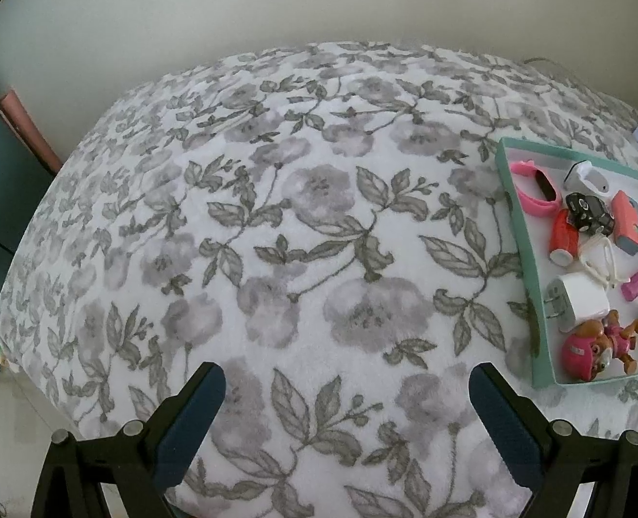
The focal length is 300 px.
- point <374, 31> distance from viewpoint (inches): 17.1
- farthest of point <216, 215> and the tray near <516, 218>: point <216, 215>
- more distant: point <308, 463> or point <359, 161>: point <359, 161>
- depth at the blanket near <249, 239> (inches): 10.3
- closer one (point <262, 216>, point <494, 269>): point <494, 269>
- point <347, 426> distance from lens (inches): 6.9
